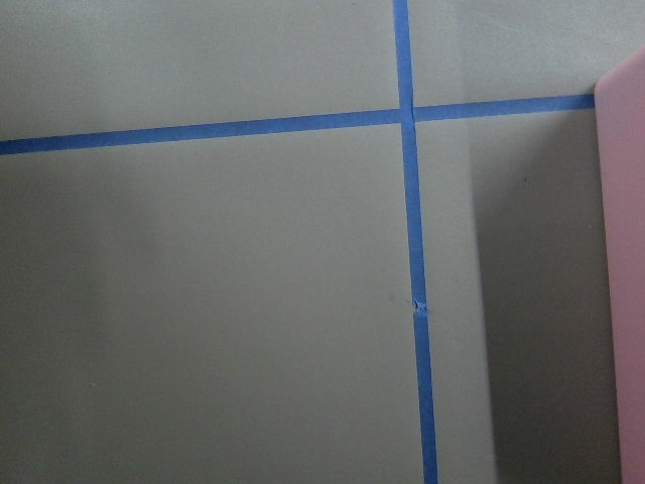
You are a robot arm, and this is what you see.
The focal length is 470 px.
Along the viewing direction, how far away is the spot at pixel (319, 139)? (Unit: centimetres) Leave out the unit.
32.9
Tell me the distance between the camera and the spot at pixel (167, 147). (Unit: centimetres) Leave out the unit.
33.3
If I'm looking through this camera, how far away is the spot at pixel (116, 454)? (Unit: centimetres) Leave out the unit.
34.4
Measure how far the spot at pixel (319, 441) and the spot at pixel (294, 102) are from each other. (Unit: centimetres) Leave out the unit.
24.2
depth from camera for the spot at pixel (294, 102)
(Unit: centimetres) Leave out the unit.
32.9
Need depth of the spot at pixel (302, 383) from the camera. (Unit: centimetres) Leave out the unit.
33.7
Between the spot at pixel (167, 147) and the spot at pixel (302, 383), what's the distance? (Unit: centimetres) Leave out the unit.
19.4
